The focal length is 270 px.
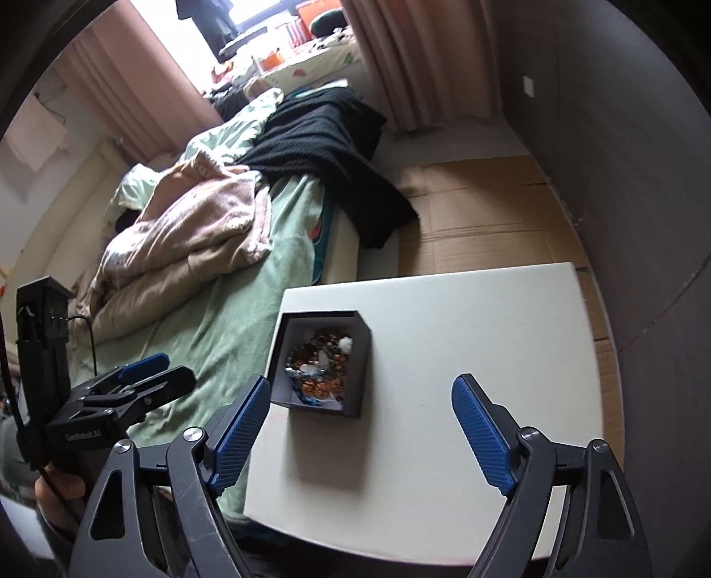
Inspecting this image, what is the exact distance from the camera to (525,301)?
29.8cm

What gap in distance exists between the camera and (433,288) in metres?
0.357

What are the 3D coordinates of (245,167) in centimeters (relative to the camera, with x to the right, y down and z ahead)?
(-29.6, -36.1, 60.8)

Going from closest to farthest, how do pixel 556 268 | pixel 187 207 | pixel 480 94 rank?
pixel 556 268, pixel 187 207, pixel 480 94

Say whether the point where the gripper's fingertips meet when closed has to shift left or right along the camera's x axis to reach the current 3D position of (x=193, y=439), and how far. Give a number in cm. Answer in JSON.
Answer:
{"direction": "left", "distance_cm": 5.5}

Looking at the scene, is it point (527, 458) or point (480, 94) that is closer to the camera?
point (527, 458)

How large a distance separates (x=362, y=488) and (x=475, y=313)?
25.0 cm

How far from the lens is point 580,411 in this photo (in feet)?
0.692

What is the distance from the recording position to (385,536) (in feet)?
0.729

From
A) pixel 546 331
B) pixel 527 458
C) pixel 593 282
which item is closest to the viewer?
pixel 527 458

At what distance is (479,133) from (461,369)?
146.8cm

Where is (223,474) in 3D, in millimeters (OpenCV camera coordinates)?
(-42, 53, 66)

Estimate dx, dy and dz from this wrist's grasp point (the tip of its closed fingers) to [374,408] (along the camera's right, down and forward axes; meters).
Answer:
(0.017, 0.085, 0.178)

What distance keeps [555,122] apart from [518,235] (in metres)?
0.496

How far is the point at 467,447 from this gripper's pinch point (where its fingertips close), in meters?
0.202

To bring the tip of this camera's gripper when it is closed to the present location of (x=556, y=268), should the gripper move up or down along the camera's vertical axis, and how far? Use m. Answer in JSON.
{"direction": "up", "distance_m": 0.086}

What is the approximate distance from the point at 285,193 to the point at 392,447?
0.586 meters

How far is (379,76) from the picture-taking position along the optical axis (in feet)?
3.387

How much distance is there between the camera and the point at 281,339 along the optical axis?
33.7cm

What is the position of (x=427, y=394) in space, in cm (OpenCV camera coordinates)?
(7.8, 10.1, 29.5)

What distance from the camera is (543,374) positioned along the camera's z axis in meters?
0.251

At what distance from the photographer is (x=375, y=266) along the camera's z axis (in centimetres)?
98.7

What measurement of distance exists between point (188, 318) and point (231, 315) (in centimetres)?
14.1

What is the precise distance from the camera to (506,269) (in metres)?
0.328

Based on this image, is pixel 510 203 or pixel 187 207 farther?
pixel 510 203

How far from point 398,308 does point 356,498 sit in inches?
9.70
